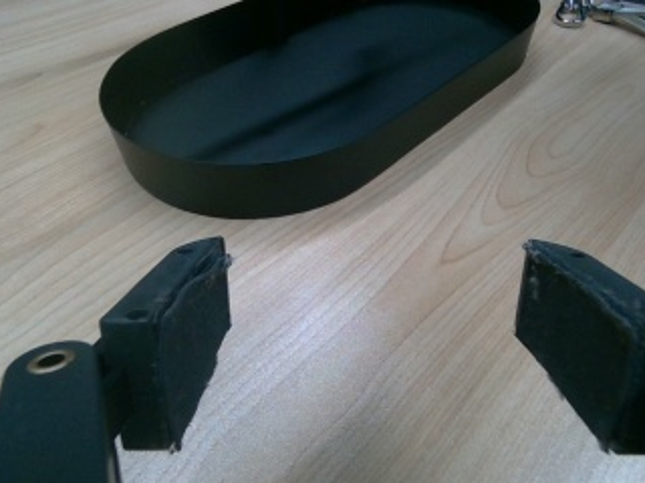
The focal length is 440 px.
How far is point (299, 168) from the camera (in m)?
0.178
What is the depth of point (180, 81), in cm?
26.7
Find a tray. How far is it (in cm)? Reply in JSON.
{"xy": [271, 101], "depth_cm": 25.5}
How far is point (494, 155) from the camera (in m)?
0.225
